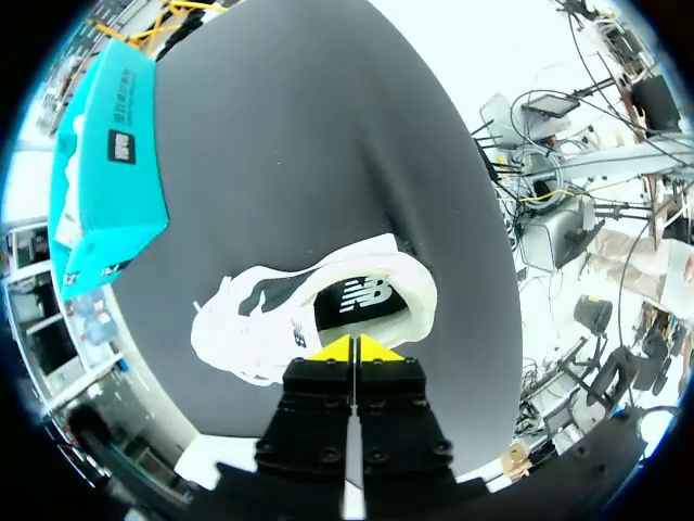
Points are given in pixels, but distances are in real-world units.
the spot at [516, 406] to the spot at [171, 361] straight line:
25.9 inches
the spot at [270, 413] to the spot at [282, 201] straight line:
12.8 inches
the spot at [470, 378] to the spot at [178, 166] straight line:
20.5 inches
the spot at [282, 201] camera distance:
9.5 inches
